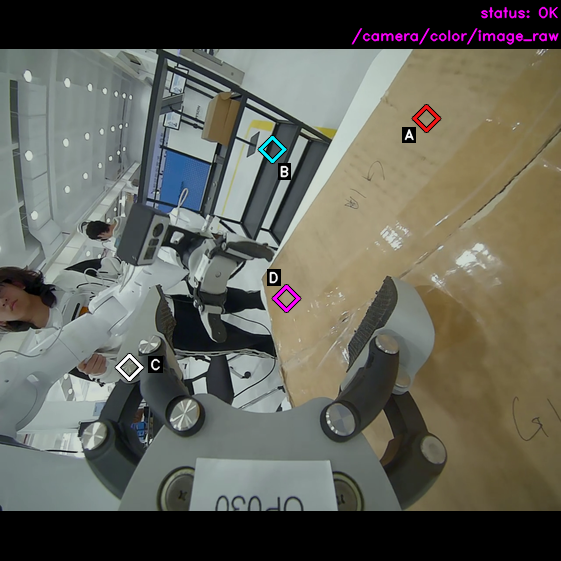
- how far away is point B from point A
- Close to 1.405 m.
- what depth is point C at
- 0.078 m.
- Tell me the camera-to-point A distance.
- 0.113 m.
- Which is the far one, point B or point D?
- Point B, by depth.
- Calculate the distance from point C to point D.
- Estimated: 0.159 m.
